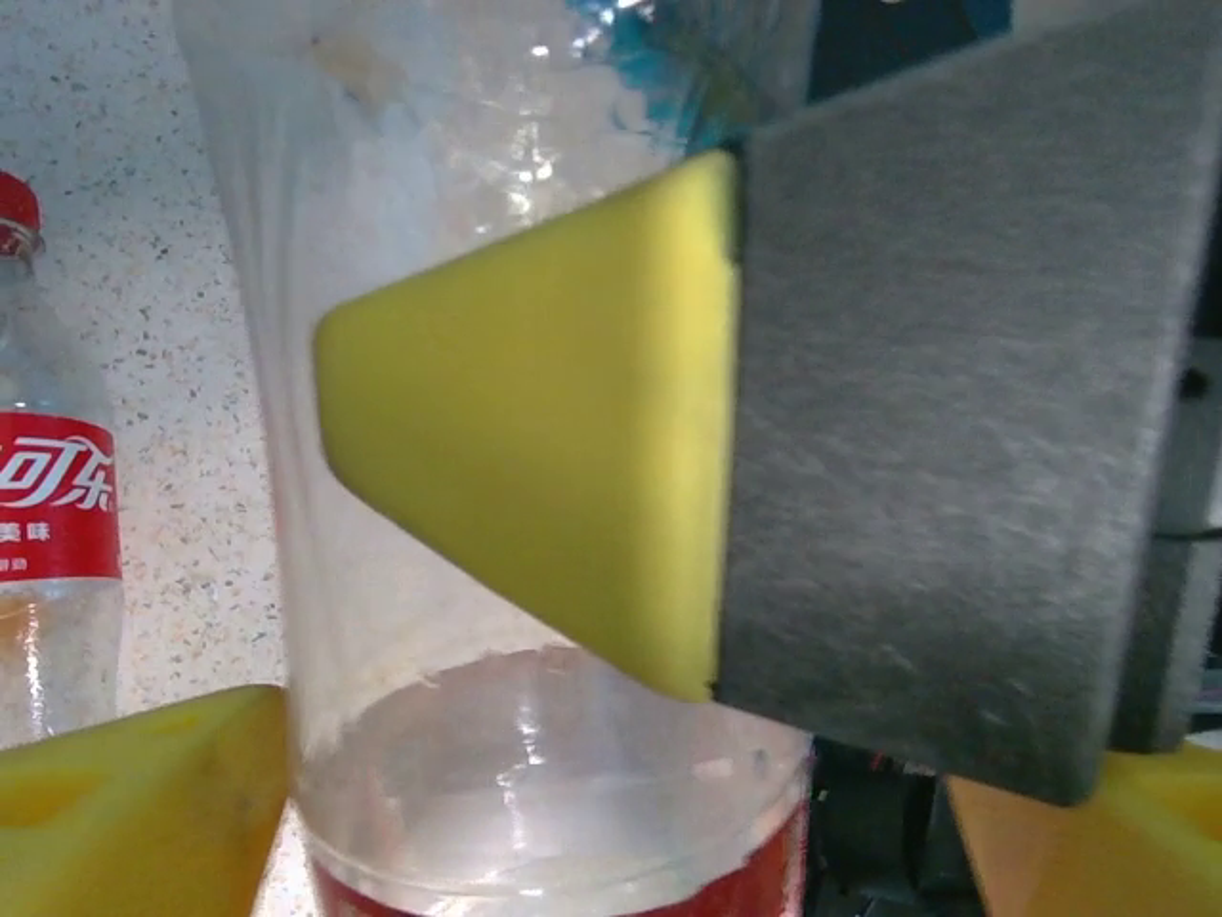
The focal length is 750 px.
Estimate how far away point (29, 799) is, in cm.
6.9
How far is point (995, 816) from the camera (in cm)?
8.0
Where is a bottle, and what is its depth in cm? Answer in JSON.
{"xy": [62, 577], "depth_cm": 19.6}
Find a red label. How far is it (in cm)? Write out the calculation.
Location: (58, 459)
Edges: (60, 417), (60, 577)
Size in the image = 577 - 417 = 160 px
Actual size ~ 4.4 cm
Depth = focal length * actual size / size in the image = 750 * 4.4 / 160 = 20.6 cm
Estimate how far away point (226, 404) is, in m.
0.287
